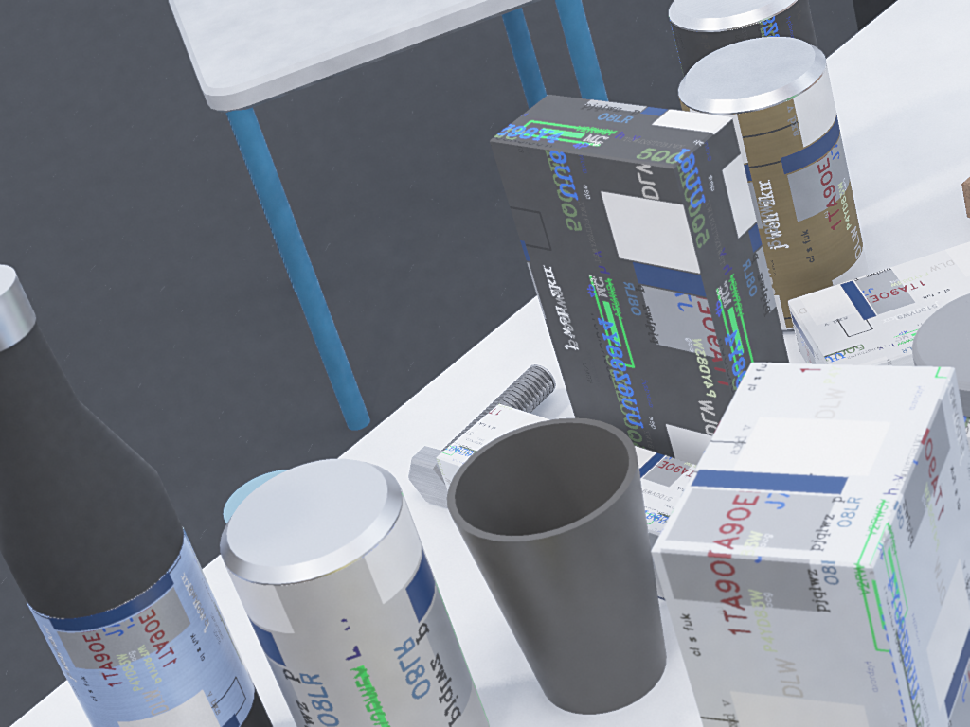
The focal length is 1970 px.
Find the distance between the box at column 642, row 262 and the cup at column 572, row 571. (in millimeters) Answer: Around 129 mm
Find the distance between point column 381, row 270 and the can at column 786, row 159. (in millimeters) Answer: Around 1820 mm
Find the distance between point column 625, row 146 and point column 460, row 525. (in millimeters) Answer: Around 154 mm
Find the distance between point column 563, row 407 and point column 9, row 28. (in millimeters) Answer: Around 3232 mm
Find the distance between point column 262, row 168 and point column 85, row 197. (in millimeters) Answer: Around 1049 mm
Does the camera see the can at column 786, row 159 at a greater distance than the cup at column 572, row 571? Answer: Yep
Depth to the box at column 642, row 262, please. (in millimeters) Answer: Around 746 mm
